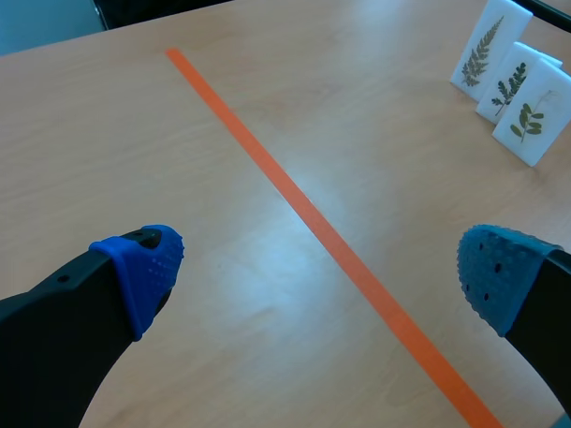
### If I'm looking through this camera, how far away is the spot at pixel (x=204, y=43), in centimetres?
That's 50.5 centimetres.

### Report the depth value at the spot at pixel (x=51, y=97). In centimetres, please.
The spot at pixel (x=51, y=97) sits about 43.5 centimetres away.

### How far away from the viewer does the spot at pixel (x=365, y=123) sit, in centimetres?
Depth: 42.1 centimetres.

### Which one is deeper in the image, the spot at pixel (x=187, y=121) or the spot at pixel (x=181, y=269)?
I think the spot at pixel (x=187, y=121).

### Tell me the distance between the camera and the spot at pixel (x=493, y=50). In centimetres, please.
About 41.4 centimetres.

### Length of the straight line joining the spot at pixel (x=181, y=269) and the spot at pixel (x=204, y=43), in centimetres?
Best guess: 34.0 centimetres.

### How far is the spot at pixel (x=194, y=267) from where the picture was taken, in centimetres?
Its depth is about 31.3 centimetres.

### How far is it from the spot at pixel (x=187, y=121) over to the spot at pixel (x=194, y=267), in centimetres?
approx 18.4 centimetres

